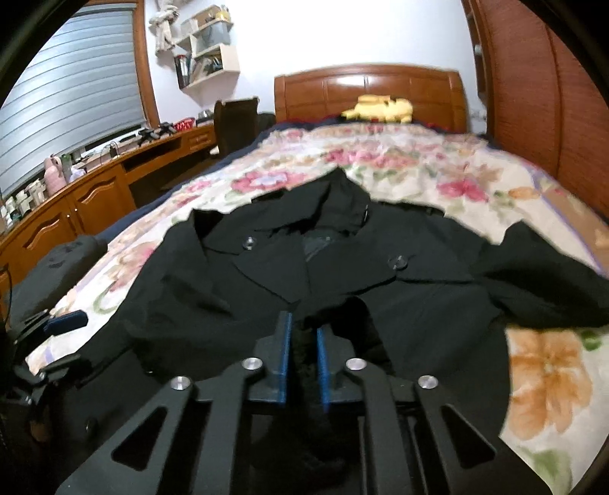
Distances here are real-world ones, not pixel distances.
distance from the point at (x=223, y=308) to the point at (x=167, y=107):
206 centimetres
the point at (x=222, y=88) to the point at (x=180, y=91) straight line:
40 centimetres
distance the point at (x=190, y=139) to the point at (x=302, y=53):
101 centimetres
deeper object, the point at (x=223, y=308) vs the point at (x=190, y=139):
The point at (x=190, y=139)
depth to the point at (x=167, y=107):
142 centimetres
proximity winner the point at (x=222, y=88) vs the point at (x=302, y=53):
The point at (x=302, y=53)
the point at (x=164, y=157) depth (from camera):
117 centimetres
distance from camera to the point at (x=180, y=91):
146 centimetres
